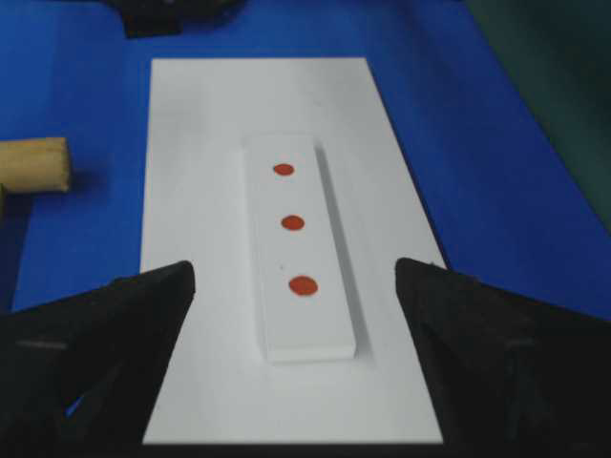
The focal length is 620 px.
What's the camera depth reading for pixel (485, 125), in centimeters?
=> 58.5 cm
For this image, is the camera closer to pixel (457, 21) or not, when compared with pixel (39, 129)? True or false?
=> False
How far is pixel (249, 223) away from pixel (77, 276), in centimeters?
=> 13.0 cm
